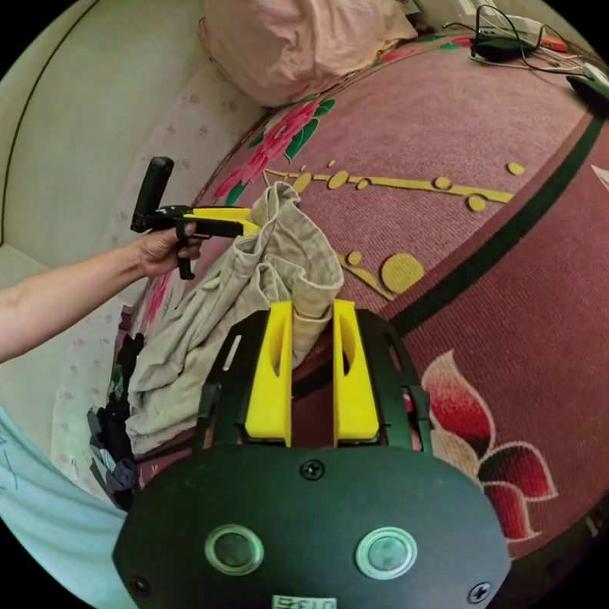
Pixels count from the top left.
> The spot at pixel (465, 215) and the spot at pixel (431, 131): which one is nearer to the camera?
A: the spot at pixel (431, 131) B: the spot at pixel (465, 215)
B
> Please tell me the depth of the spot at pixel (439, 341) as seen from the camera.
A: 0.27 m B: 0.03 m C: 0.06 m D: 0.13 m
D
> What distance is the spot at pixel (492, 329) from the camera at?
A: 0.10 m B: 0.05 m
A
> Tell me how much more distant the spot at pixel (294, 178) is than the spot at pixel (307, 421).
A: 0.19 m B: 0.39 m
A
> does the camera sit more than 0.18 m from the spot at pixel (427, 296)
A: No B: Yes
A
